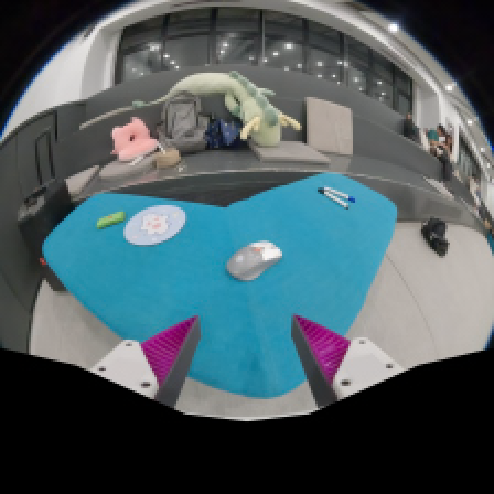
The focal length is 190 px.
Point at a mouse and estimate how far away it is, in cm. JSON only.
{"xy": [254, 261], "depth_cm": 38.6}
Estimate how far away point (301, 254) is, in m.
0.452
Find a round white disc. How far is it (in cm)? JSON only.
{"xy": [155, 223], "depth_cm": 52.3}
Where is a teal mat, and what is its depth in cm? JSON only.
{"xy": [210, 298], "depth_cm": 35.4}
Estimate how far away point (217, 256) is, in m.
0.439
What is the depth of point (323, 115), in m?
1.174
